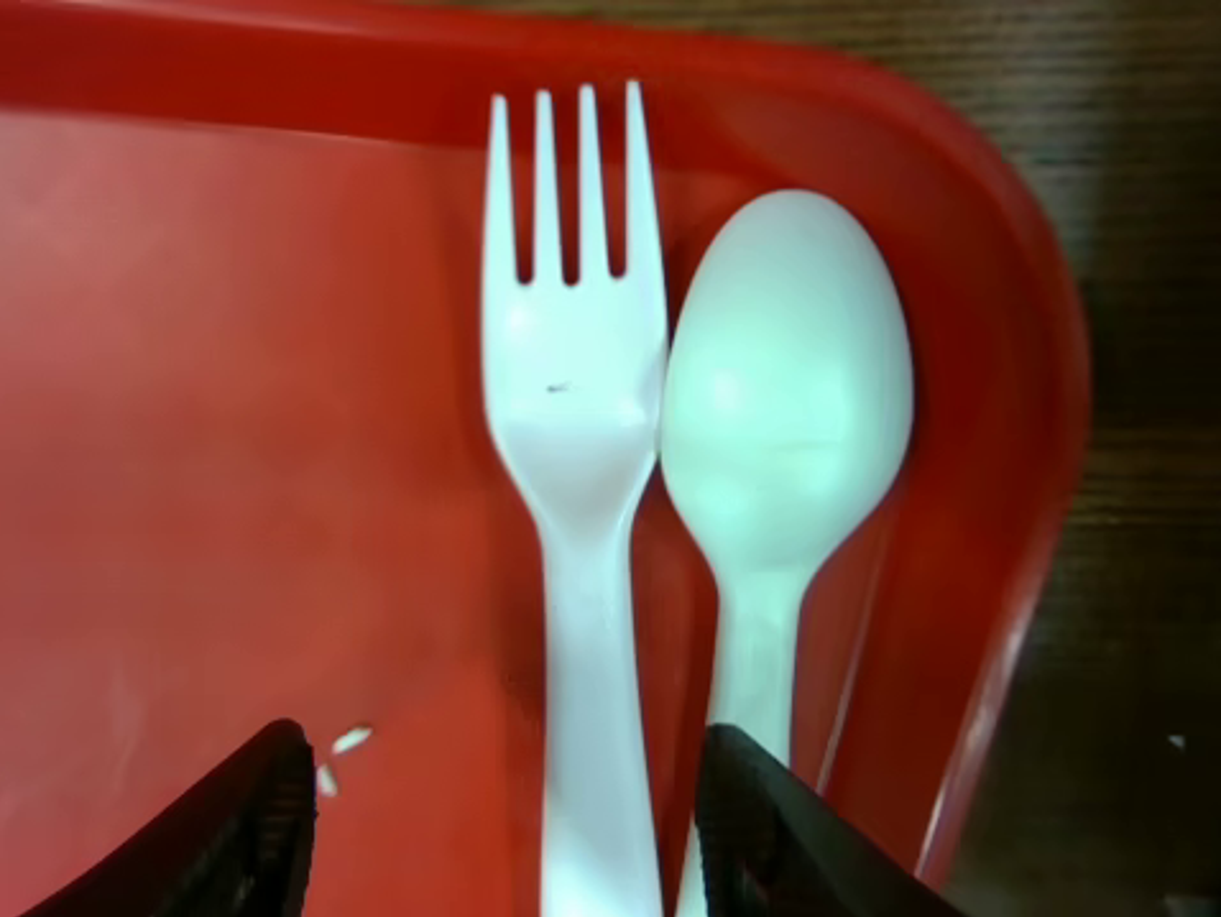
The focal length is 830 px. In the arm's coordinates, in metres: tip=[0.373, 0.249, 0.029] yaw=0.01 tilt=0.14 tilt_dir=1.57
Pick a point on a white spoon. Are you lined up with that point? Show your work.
White spoon: pixel (793, 369)
Where the gripper would land: (502, 612)
Gap right in the picture ≈ 0.036 m
Gap up in the picture ≈ 0.042 m
Picture right, in the arm's axes = (cos(yaw), sin(yaw)) = (cos(0.01), sin(0.01)) = (1.000, 0.010)
Picture up, in the arm's axes = (-sin(yaw), cos(yaw)) = (-0.010, 1.000)
Move = gap right × picture right + gap up × picture up = 0.036 × (1.000, 0.010) + 0.042 × (-0.010, 1.000) = (0.036, 0.042) m
Goal = tip + move = (0.373, 0.249) + (0.036, 0.042) = (0.409, 0.291) m
Length of the move = √(0.036² + 0.042²) = 0.055 m
Lined up (within 0.02 m)? 0.055 ≥ 0.02, so no
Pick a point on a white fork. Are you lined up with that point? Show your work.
White fork: pixel (570, 333)
Where the gripper would land: (502, 612)
Gap right in the picture ≈ 0.008 m
Gap up in the picture ≈ 0.045 m
Picture right, in the arm's axes = (cos(yaw), sin(yaw)) = (cos(0.01), sin(0.01)) = (1.000, 0.010)
Picture up, in the arm's axes = (-sin(yaw), cos(yaw)) = (-0.010, 1.000)
Move = gap right × picture right + gap up × picture up = 0.008 × (1.000, 0.010) + 0.045 × (-0.010, 1.000) = (0.008, 0.045) m
Goal = tip + move = (0.373, 0.249) + (0.008, 0.045) = (0.381, 0.294) m
Length of the move = √(0.008² + 0.045²) = 0.046 m
Lined up (within 0.02 m)? 0.046 ≥ 0.02, so no
